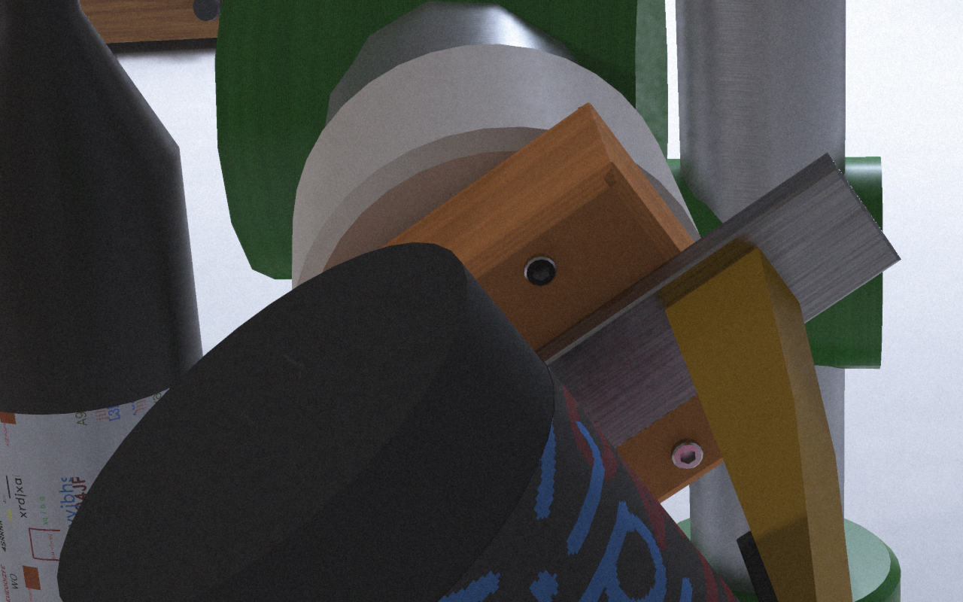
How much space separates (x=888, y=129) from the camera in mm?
1545

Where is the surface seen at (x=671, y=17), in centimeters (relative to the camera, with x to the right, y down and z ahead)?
(19.2, -28.7, 199.3)

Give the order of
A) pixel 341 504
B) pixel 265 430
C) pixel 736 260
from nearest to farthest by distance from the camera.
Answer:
pixel 341 504 → pixel 265 430 → pixel 736 260

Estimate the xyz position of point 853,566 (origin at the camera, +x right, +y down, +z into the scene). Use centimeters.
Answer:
(15.0, 10.7, 79.3)

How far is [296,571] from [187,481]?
27mm

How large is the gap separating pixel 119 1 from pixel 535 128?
168.0 cm

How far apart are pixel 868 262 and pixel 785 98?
1.367 feet

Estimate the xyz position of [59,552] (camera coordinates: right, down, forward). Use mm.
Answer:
(-149, 89, 694)

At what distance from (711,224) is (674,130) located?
861 millimetres

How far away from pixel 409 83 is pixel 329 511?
182 mm

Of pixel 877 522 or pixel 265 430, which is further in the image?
pixel 877 522

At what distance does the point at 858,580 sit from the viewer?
2.563 feet

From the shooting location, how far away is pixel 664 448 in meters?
0.31

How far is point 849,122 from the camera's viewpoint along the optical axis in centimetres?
157.1

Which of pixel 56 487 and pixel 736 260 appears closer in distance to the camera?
pixel 736 260

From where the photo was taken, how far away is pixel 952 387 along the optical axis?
105.0 cm

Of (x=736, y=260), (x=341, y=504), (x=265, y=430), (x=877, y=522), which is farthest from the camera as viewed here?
(x=877, y=522)

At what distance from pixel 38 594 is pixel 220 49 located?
1.139 ft

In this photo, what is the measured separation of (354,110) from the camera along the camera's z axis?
35.7 cm

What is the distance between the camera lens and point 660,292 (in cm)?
29.3

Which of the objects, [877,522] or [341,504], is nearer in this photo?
[341,504]

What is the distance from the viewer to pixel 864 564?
0.79m

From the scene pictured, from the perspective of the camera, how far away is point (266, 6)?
41.3 centimetres
